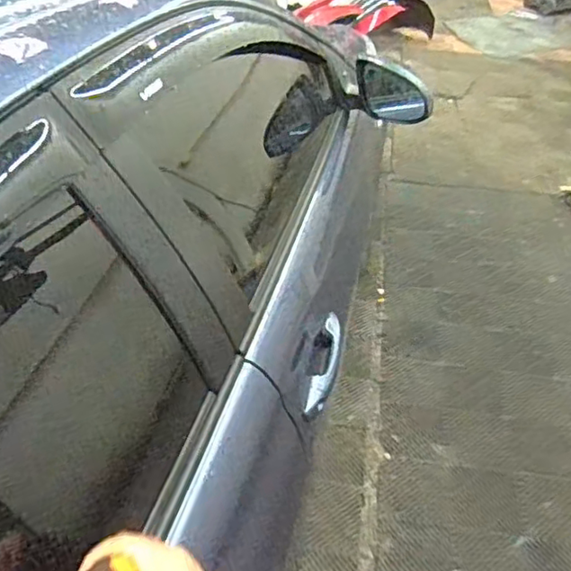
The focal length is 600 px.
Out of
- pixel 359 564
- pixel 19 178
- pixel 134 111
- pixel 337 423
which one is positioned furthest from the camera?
pixel 337 423

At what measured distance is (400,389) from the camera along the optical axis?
2110 mm

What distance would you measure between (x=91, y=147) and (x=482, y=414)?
5.928 feet

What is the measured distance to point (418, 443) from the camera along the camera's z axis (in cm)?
194.7

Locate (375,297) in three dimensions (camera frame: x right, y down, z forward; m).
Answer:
(0.366, 0.044, 2.458)

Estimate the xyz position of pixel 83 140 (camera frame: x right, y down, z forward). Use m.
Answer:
(-0.206, -0.148, 0.605)

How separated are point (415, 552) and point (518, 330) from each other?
98.8 centimetres

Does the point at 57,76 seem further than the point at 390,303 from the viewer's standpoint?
No

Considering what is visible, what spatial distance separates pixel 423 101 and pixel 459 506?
1.162 m

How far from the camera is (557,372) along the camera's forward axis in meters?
2.274

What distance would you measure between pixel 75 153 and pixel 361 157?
48.13 inches

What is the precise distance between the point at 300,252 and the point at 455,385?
50.36 inches

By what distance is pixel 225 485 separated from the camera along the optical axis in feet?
2.407

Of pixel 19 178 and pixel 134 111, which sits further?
pixel 134 111

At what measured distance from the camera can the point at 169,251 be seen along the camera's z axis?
70.1 cm

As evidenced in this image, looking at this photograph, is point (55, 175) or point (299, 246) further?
point (299, 246)

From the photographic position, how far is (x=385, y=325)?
91.45 inches

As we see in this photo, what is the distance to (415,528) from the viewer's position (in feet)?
5.748

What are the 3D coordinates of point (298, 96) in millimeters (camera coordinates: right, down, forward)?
(34, -471, 1468)

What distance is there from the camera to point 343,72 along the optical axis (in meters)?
1.613

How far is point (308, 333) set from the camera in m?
1.041

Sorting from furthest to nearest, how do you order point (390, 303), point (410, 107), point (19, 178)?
1. point (390, 303)
2. point (410, 107)
3. point (19, 178)

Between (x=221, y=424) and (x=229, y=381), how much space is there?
6.3cm
